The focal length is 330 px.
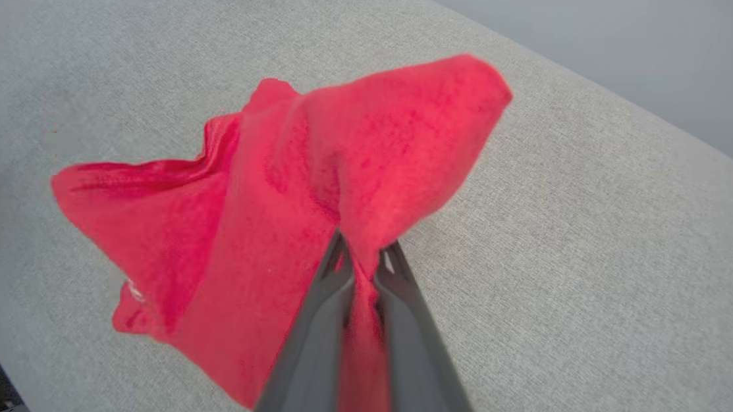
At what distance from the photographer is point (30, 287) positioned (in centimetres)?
22.1

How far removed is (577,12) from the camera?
0.427 meters

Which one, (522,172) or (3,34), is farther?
(3,34)

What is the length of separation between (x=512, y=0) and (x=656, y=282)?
0.407 m

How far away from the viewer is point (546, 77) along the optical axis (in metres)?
0.306

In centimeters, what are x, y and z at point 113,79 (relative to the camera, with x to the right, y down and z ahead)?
(-23.4, -11.7, 28.0)

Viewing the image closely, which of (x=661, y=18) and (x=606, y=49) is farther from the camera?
(x=606, y=49)

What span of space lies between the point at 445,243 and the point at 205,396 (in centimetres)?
18.1

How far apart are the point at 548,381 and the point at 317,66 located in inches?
11.40

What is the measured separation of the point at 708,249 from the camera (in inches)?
9.37

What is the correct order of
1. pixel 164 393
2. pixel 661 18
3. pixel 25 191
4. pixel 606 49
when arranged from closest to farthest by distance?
pixel 164 393
pixel 25 191
pixel 661 18
pixel 606 49

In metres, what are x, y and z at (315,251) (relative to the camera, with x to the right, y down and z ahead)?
(-0.018, 0.016, 0.113)

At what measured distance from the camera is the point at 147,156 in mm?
249

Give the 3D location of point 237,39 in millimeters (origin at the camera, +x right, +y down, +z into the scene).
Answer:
(-123, -160, 297)

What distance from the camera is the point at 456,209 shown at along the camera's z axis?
23.5 centimetres

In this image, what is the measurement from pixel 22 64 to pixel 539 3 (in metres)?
0.624

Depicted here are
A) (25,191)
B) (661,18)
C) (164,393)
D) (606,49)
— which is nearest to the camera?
(164,393)

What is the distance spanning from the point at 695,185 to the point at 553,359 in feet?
0.653

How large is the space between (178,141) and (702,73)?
0.585 meters

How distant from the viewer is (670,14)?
366mm

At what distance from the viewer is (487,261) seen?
8.74 inches

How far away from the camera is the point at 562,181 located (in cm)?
25.1

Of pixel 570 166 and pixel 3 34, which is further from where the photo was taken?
pixel 3 34
